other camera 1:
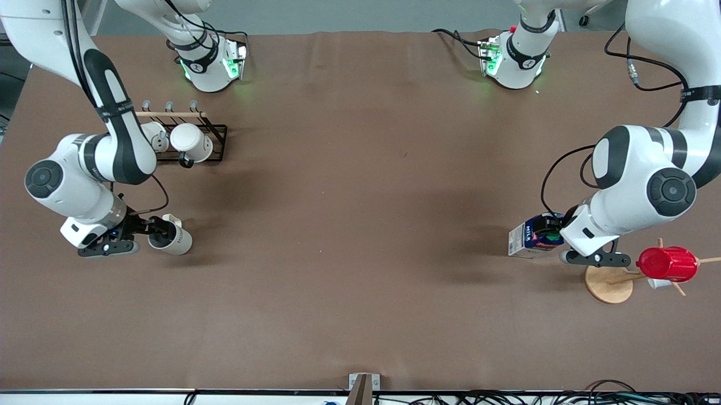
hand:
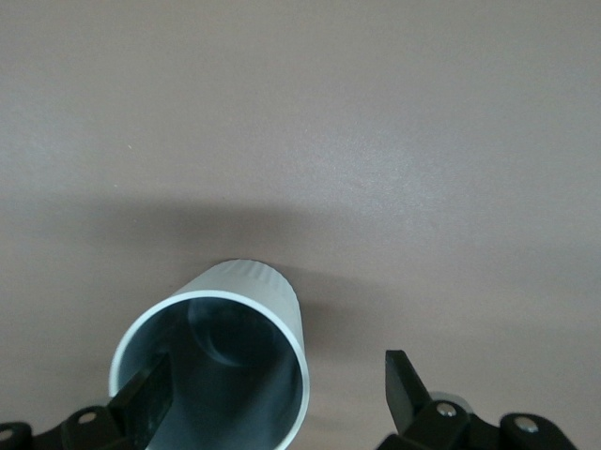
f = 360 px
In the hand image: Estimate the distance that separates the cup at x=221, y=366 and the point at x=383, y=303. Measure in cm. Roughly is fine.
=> 11
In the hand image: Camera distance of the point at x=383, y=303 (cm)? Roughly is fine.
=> 24
